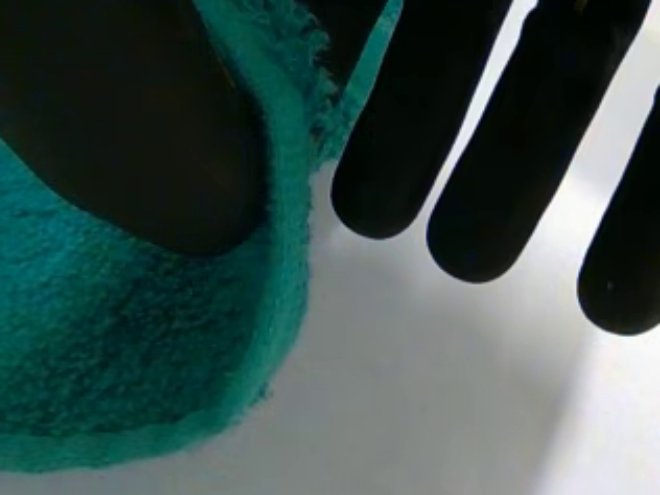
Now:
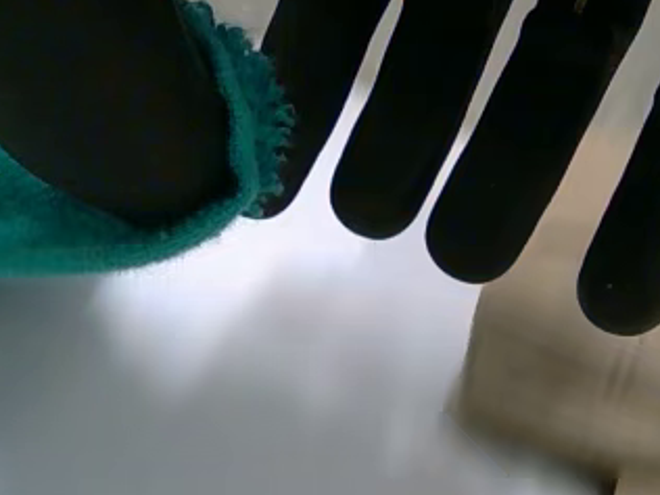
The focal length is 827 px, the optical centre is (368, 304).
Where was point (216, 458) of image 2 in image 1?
hidden
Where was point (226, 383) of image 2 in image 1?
hidden
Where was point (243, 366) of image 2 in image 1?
hidden
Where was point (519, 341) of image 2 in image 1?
out of view
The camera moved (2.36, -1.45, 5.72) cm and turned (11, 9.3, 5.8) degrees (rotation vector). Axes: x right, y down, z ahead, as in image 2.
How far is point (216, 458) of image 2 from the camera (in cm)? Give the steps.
Match in image 1: hidden, so can't triangulate
Estimated depth: about 17.3 cm
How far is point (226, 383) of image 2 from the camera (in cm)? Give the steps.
Match in image 1: hidden, so can't triangulate
Estimated depth: about 19.6 cm
